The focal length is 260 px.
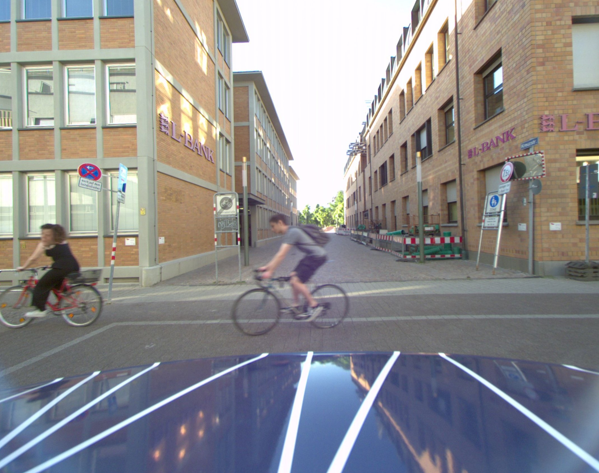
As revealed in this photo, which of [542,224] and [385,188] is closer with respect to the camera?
[542,224]

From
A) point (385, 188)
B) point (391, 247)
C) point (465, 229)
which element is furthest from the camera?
point (385, 188)

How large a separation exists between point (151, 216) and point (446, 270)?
9.89 metres

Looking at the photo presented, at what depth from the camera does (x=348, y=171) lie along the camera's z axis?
51.4 metres

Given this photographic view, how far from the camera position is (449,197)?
39.8 feet

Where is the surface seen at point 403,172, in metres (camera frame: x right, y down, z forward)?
(7.64, -4.69, 18.22)

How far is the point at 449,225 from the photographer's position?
12340 millimetres

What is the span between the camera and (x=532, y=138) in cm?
674

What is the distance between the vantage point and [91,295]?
4.39 m

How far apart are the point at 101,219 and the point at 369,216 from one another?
27.1 meters

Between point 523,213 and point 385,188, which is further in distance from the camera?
point 385,188

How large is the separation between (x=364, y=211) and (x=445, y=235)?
24.9 metres

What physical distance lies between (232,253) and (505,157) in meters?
12.8

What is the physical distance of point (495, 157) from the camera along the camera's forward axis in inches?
327

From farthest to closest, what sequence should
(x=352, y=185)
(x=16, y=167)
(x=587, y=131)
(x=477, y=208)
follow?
(x=352, y=185), (x=477, y=208), (x=16, y=167), (x=587, y=131)

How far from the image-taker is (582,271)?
622 centimetres

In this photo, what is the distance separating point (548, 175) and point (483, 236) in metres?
2.32

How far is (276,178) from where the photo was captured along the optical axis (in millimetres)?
30117

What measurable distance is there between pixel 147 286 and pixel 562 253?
1161cm

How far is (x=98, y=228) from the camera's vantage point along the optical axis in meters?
7.69

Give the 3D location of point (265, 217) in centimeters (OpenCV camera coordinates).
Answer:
(-317, -184, 2423)

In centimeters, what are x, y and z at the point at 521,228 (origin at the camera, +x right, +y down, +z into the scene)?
(667, -25, 737)

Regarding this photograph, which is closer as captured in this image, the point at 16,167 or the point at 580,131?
the point at 580,131
